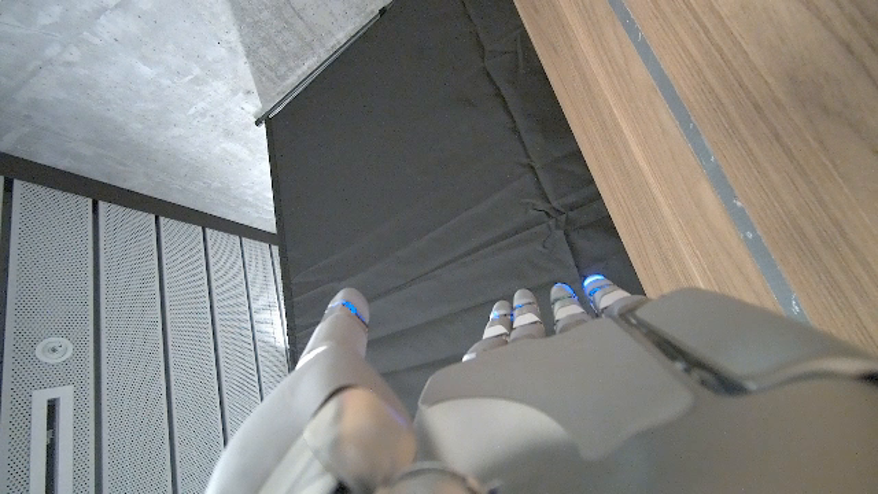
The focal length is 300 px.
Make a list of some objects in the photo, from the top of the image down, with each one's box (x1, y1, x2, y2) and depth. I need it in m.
- wooden panel: [516, 0, 779, 311], 0.319 m
- black fabric curtain: [268, 0, 642, 412], 0.752 m
- white perforated panel: [99, 203, 171, 493], 1.039 m
- white perforated panel: [159, 218, 224, 494], 1.265 m
- white perforated panel: [206, 229, 261, 439], 1.510 m
- white perforated panel: [241, 239, 288, 397], 1.704 m

